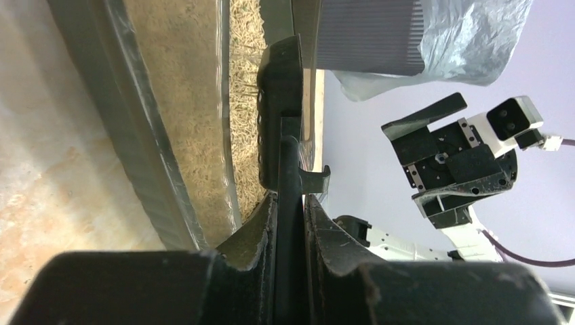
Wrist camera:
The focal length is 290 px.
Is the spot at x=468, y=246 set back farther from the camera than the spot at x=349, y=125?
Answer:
No
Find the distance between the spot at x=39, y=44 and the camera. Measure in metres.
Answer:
0.157 m
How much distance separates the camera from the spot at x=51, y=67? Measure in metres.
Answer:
0.163 m
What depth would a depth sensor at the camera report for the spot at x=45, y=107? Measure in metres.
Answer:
0.162 m
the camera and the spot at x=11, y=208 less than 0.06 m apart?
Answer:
No
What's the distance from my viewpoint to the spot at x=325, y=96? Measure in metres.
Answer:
0.880 m
